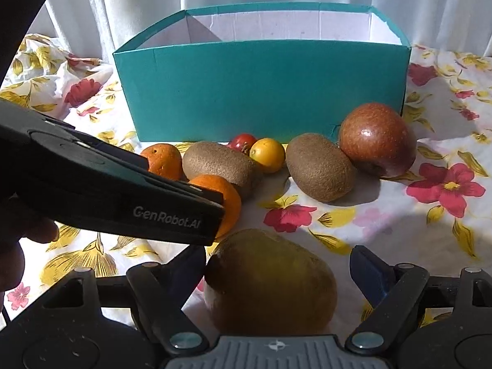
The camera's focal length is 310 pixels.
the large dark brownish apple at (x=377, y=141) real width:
2.6 inches
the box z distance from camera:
10.0 inches
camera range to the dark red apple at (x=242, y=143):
11.0 inches
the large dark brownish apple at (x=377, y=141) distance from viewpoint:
9.0 inches
